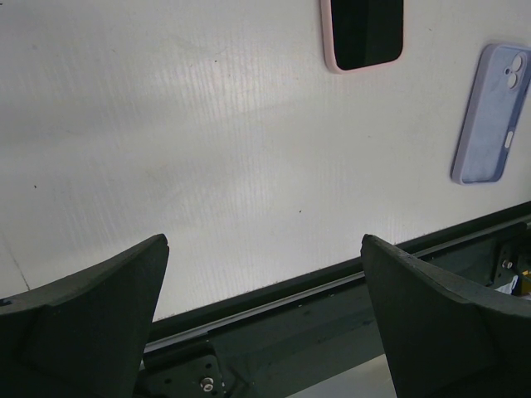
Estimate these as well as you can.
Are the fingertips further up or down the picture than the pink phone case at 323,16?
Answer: down
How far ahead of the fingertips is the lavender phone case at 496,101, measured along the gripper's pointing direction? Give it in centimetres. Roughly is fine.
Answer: roughly 24 cm
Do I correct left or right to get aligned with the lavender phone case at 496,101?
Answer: right
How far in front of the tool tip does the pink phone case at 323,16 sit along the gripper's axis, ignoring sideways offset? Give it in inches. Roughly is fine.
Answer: roughly 7 in
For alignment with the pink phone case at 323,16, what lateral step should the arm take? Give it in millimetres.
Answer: 45 mm to the right
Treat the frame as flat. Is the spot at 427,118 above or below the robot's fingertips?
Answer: above
